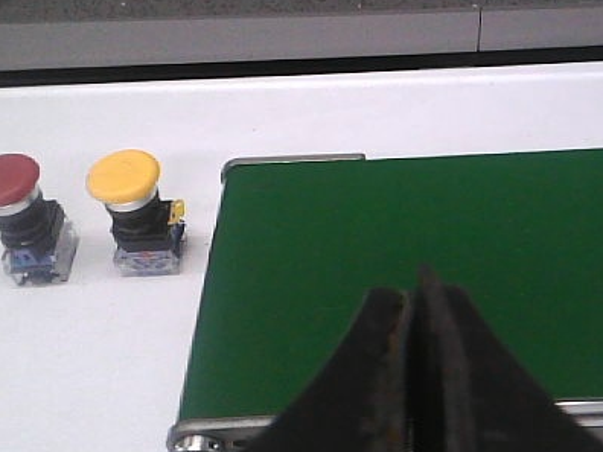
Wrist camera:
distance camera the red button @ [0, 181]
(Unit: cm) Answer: Around 40.0 centimeters
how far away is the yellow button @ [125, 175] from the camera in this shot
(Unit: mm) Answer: Around 403 millimeters
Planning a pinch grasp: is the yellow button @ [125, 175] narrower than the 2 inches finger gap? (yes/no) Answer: Yes
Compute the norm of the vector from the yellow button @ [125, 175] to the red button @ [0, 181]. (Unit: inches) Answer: Around 2.5 inches
